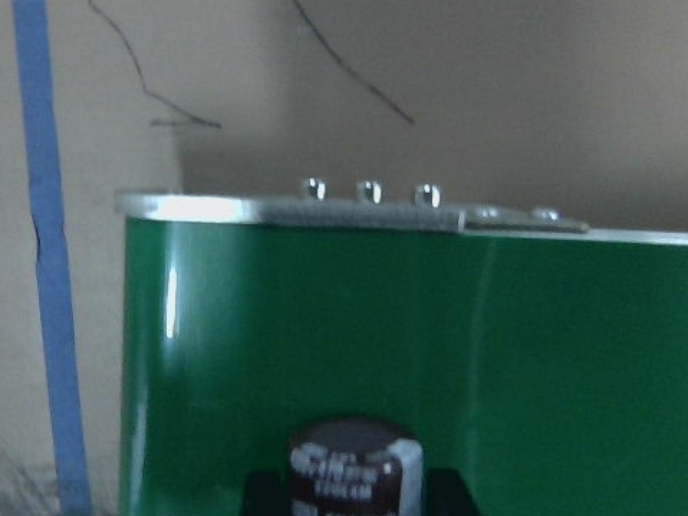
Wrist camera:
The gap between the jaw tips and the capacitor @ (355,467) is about 1.3 in.
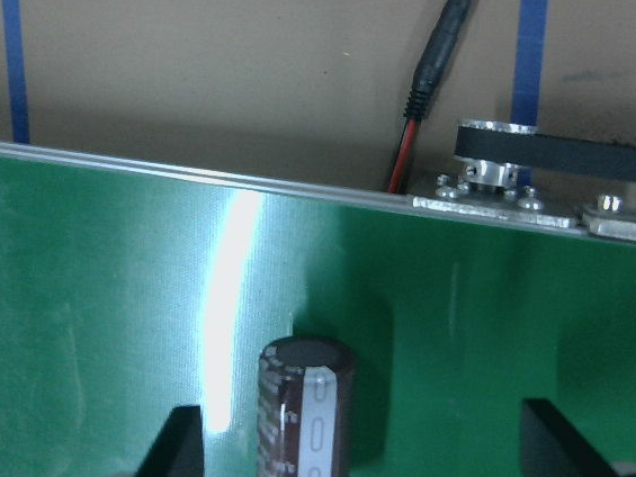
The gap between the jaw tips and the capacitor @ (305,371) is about 0.9 in.
